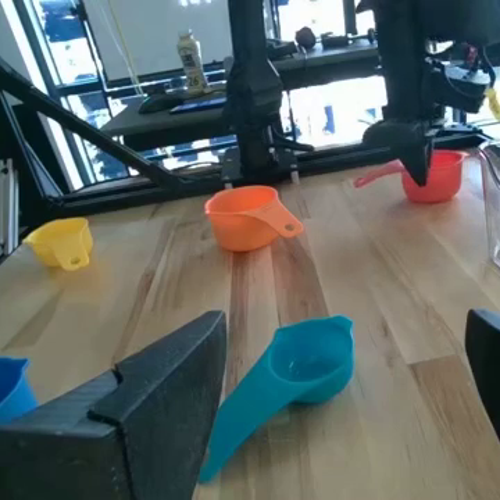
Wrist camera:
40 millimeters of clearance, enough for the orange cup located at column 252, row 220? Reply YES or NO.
NO
